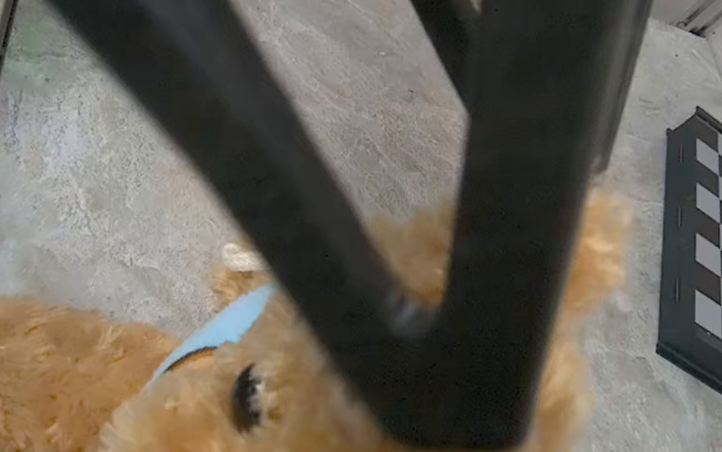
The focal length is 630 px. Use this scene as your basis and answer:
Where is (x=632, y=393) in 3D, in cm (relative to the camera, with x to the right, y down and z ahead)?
(20.3, 11.9, 46.0)

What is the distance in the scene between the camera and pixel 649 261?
21.03 inches

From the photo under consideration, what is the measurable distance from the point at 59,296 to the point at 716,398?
48.7cm

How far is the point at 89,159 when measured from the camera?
1.188ft

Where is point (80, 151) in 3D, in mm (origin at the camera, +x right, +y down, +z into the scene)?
(-159, -39, 362)

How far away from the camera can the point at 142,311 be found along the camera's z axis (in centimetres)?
33.8

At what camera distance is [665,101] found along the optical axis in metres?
0.659

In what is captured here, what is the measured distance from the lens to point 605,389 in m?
0.452

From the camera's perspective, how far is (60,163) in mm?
353

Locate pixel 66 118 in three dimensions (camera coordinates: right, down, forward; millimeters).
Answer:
(-169, -57, 366)

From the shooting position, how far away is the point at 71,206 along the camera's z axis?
34.6 centimetres

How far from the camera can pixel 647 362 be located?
48.2cm

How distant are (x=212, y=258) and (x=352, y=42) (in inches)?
8.30

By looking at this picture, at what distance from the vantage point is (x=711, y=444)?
0.474 metres
